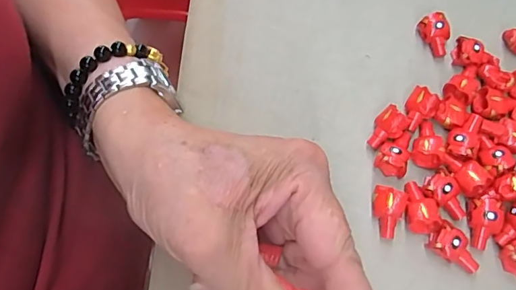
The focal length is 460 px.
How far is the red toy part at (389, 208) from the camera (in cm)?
23.5
